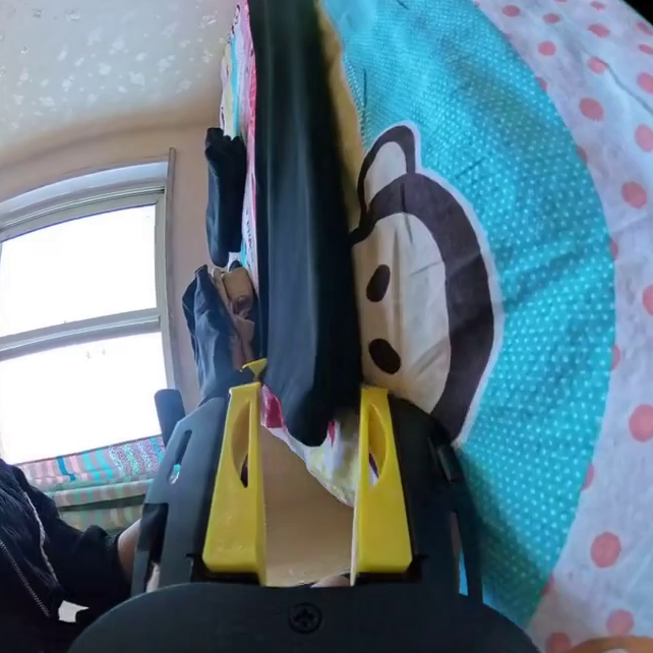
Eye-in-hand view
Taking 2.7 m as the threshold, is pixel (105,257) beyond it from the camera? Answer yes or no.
no

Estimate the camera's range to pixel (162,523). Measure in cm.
It's 5.5 cm away.

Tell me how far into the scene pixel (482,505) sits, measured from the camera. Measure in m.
Its depth is about 0.071 m.

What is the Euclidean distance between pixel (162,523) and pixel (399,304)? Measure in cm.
About 11.9 cm, straight-line.

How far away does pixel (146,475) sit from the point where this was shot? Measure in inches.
34.9 in.

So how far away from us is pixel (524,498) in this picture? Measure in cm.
5.8 cm or so.

